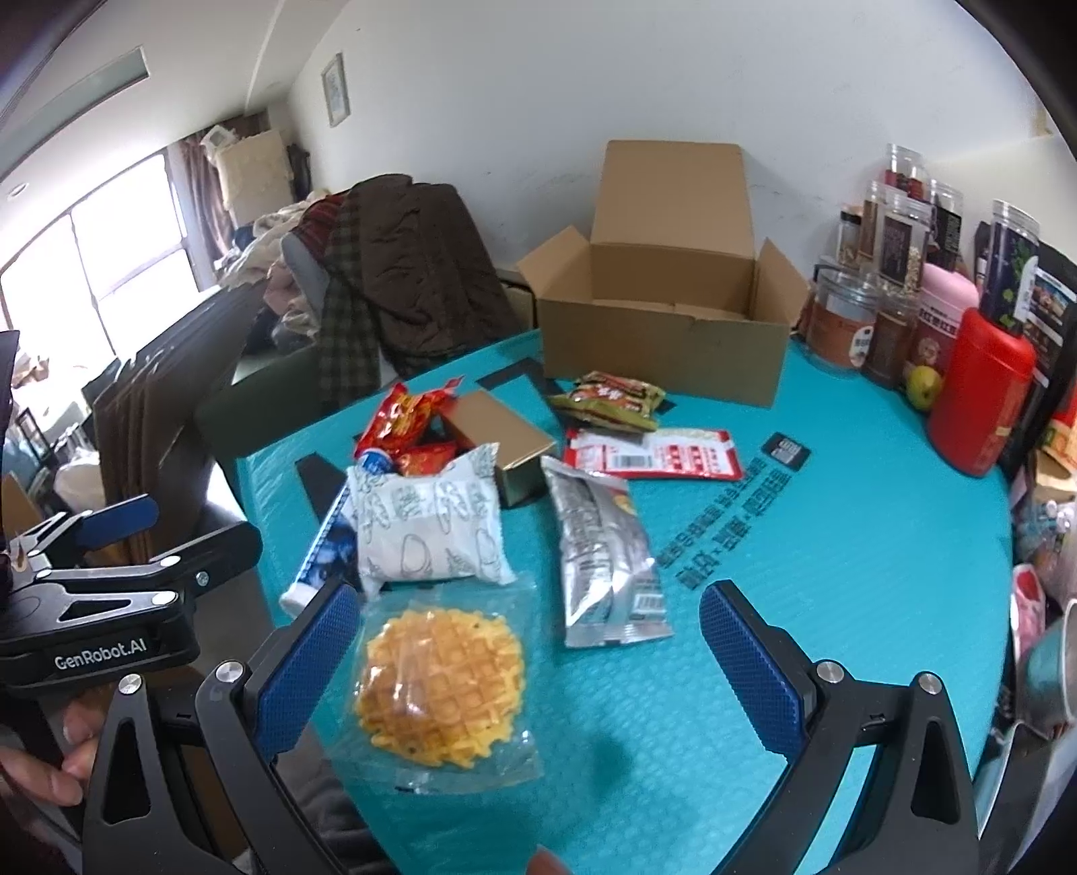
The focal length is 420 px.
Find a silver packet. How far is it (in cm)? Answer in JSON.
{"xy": [614, 603], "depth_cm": 19.8}
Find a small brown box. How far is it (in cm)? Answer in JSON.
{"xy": [472, 417], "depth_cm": 31.3}
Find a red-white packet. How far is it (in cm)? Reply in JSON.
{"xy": [667, 453], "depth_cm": 30.2}
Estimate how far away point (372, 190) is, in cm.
73.3
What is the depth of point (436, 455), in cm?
30.3
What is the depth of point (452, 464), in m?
0.250
